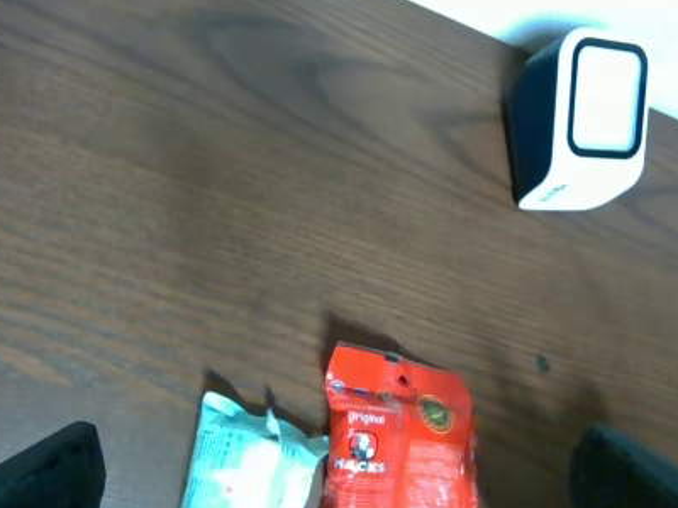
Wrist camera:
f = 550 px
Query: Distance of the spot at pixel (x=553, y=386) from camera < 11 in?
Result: No
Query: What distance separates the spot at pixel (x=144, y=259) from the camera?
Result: Roughly 347 mm from the viewpoint.
